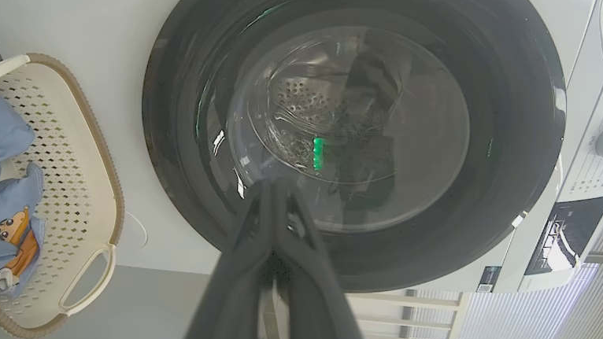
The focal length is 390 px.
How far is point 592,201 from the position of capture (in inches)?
20.83

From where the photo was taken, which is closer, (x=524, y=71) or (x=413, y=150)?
(x=524, y=71)

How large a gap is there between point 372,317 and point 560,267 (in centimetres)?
143.7

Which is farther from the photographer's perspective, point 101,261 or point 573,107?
point 101,261

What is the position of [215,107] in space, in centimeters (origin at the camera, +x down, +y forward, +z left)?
(-7.4, 45.5, 10.3)

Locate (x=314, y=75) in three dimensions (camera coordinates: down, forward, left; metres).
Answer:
(-0.118, 0.479, -0.016)

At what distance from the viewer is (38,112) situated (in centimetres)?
47.2

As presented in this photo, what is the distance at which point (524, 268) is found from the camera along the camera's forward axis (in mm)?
630

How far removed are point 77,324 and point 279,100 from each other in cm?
54.3

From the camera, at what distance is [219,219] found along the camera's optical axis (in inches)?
21.44

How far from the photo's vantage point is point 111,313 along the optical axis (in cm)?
79.5

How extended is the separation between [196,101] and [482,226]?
0.379 metres

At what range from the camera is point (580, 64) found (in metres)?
0.400

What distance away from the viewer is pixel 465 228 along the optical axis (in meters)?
0.509

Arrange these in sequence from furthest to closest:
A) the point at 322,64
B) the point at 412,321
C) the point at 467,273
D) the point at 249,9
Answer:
the point at 412,321 > the point at 467,273 > the point at 322,64 > the point at 249,9

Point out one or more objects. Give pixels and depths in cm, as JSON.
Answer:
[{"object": "door", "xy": [355, 106], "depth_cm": 50.4}]

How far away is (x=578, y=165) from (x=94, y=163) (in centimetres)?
63.0

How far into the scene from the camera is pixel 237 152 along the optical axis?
1.753 ft
